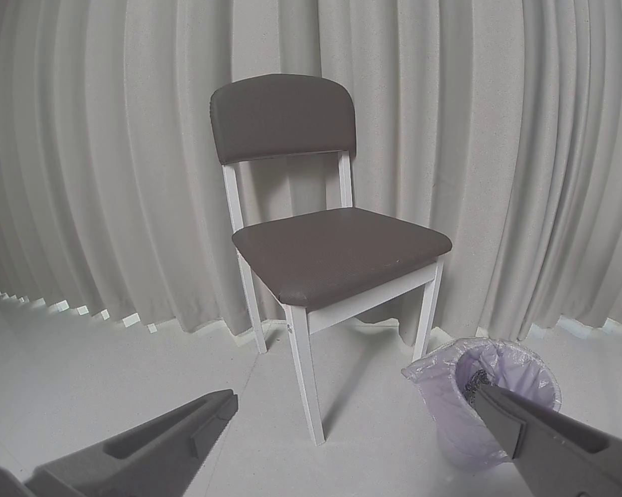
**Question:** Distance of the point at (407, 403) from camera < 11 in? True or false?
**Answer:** False.

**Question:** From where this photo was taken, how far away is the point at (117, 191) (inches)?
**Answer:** 30.2

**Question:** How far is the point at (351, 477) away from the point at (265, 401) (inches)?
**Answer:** 12.0

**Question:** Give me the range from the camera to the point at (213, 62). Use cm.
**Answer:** 59.4

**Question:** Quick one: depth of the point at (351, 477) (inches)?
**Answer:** 17.0

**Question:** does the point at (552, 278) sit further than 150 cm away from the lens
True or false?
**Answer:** False.

